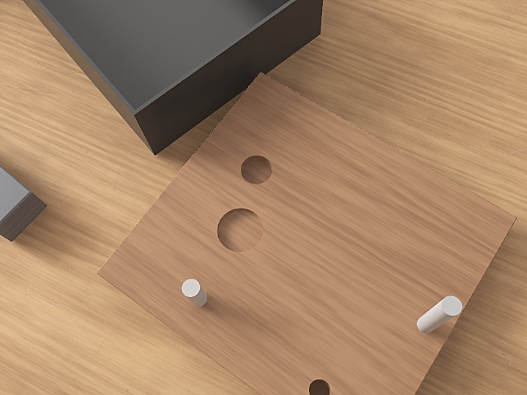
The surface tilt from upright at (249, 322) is 90°.
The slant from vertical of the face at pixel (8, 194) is 90°.
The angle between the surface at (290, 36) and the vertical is 0°.
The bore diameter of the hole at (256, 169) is 0.02 meters.
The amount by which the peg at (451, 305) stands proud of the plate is 0.05 meters.
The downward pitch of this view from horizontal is 68°.
